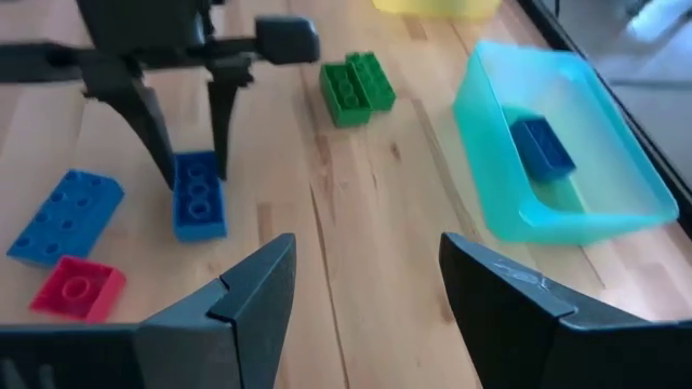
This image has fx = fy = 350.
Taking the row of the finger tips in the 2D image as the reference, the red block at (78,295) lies below it.
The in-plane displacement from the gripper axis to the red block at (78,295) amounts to 16.4 cm to the left and 7.1 cm down.
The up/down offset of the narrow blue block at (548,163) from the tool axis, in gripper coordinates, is 3.2 cm down.
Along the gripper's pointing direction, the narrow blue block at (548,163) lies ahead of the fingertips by 21.3 cm.
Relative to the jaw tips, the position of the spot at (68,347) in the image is lower.
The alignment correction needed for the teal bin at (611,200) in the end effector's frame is 22.4 cm to the right and 5.9 cm down.
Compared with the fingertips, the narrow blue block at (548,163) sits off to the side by 17.5 cm to the right.
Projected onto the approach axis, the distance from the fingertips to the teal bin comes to 19.0 cm.
